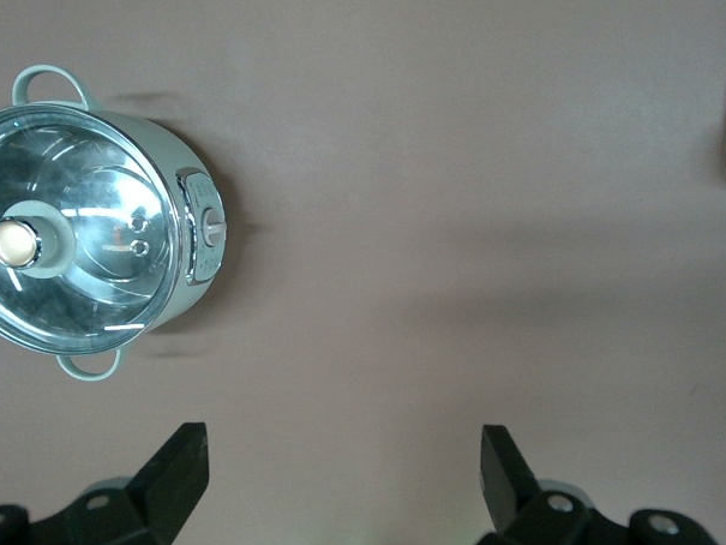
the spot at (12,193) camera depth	19.4 inches.
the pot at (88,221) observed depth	20.9 inches.
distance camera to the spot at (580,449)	23.9 inches.
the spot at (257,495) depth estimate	25.5 inches.
